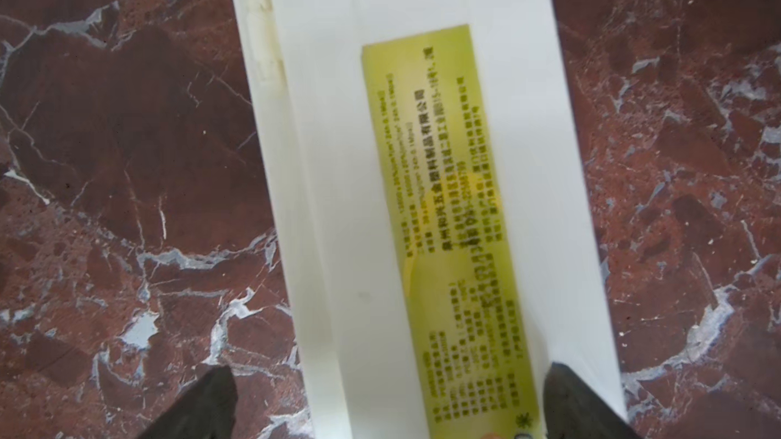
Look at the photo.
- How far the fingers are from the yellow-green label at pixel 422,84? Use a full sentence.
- The gap between the jaw tips and the yellow-green label at pixel 422,84 is about 74 mm.
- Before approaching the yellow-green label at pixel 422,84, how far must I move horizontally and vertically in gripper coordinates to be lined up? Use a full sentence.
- The in-plane displacement from the gripper axis to the yellow-green label at pixel 422,84 amounts to 10 mm to the right and 64 mm up.
